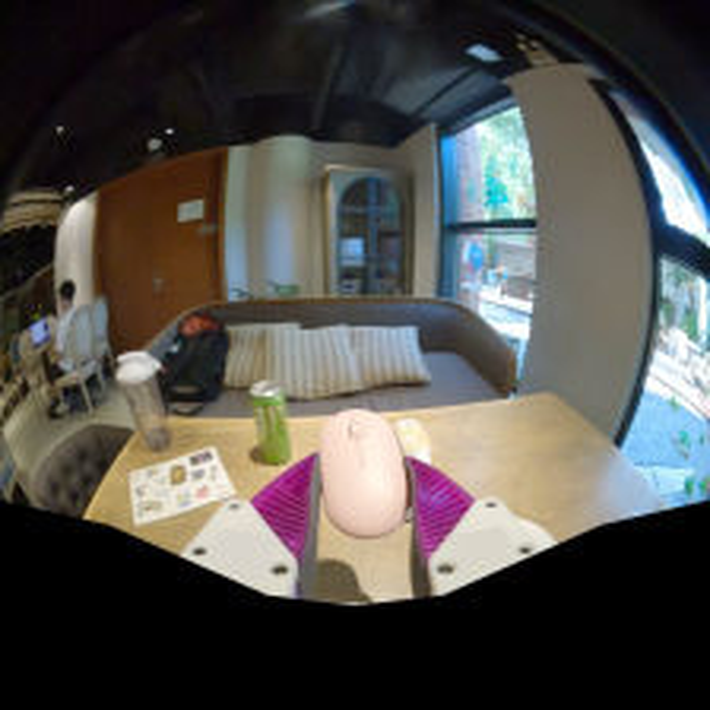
Prompt: does the spot at (483, 239) sit closer to the lens than the spot at (261, 160) does
A) Yes B) No
Response: A

Prompt: depth of the spot at (524, 207)
A) 90 cm B) 129 cm C) 63 cm D) 185 cm
Response: B

Prompt: Checking: how far is the spot at (156, 299) from my camera right now?
A) 143 cm B) 242 cm
Response: B

Prompt: So is the spot at (572, 416) further from the camera than 40 cm, would you say?
A) Yes B) No
Response: A

